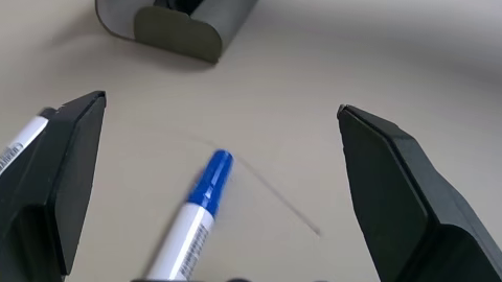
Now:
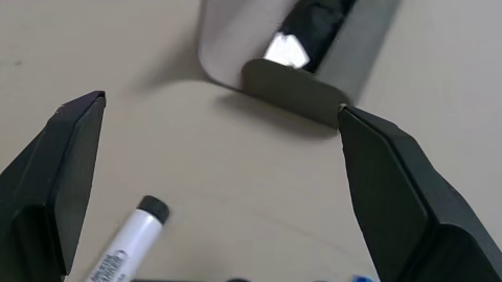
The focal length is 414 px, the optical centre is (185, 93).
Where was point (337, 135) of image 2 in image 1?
[214, 69]
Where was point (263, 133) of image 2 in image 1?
[153, 70]
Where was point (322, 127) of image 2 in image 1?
[201, 62]
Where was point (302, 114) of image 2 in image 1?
[185, 53]
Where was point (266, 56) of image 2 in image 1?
[153, 5]
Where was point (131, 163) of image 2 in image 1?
[36, 97]
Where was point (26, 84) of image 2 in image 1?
out of view
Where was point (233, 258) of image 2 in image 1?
[121, 156]
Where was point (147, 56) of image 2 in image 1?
[56, 20]
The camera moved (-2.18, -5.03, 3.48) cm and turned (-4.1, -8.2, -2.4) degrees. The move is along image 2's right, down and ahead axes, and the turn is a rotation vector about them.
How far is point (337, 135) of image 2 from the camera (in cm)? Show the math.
Same point in image 1: (214, 69)
Lens distortion: small
With the camera's turn undone = (214, 69) rotated by (4.1, 8.2, 2.4) degrees = (277, 41)
Disparity in y = 41 - 135 = -94 px
Pixels from centre = 41 - 93 = -52 px
Depth = (focal length * move down - pixels from centre * move ahead) / disparity = (414 * (-5.03) - (-52) * 3.48) / (-94) = (-2082.42 - (-180.96)) / (-94) = -1901.46 / (-94) = 20.2 cm
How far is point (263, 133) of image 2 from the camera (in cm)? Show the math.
Same point in image 1: (153, 70)
Lens distortion: small
With the camera's turn undone = (153, 70) rotated by (4.1, 8.2, 2.4) degrees = (214, 40)
Disparity in y = 40 - 133 = -93 px
Pixels from centre = 40 - 93 = -53 px
Depth = (focal length * move down - pixels from centre * move ahead) / disparity = (414 * (-5.03) - (-53) * 3.48) / (-93) = (-2082.42 - (-184.44)) / (-93) = -1897.98 / (-93) = 20.4 cm
